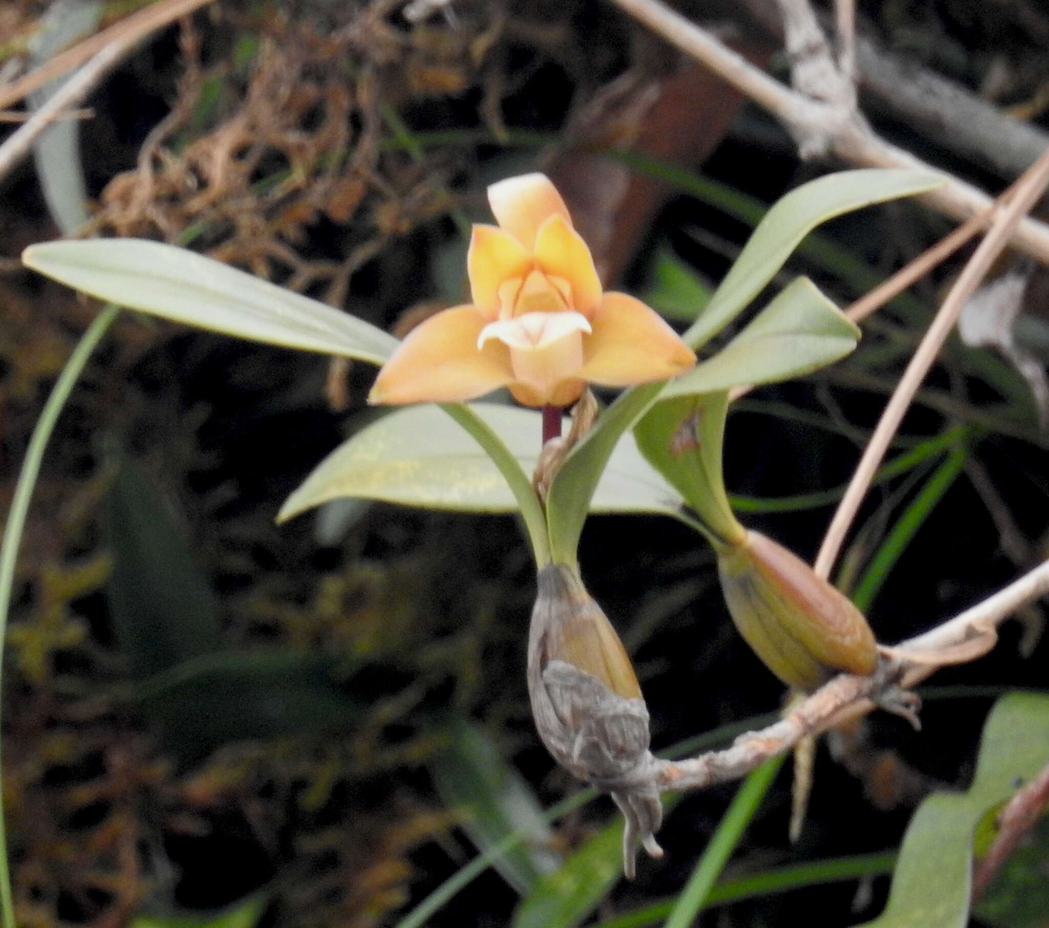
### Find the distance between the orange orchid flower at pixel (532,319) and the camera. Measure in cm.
17.2

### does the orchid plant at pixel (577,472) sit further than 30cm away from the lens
no

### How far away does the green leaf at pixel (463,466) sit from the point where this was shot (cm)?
21.5

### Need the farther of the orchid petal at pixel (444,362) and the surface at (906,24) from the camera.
surface at (906,24)

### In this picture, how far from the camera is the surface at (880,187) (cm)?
17.4

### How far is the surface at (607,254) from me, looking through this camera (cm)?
31.5

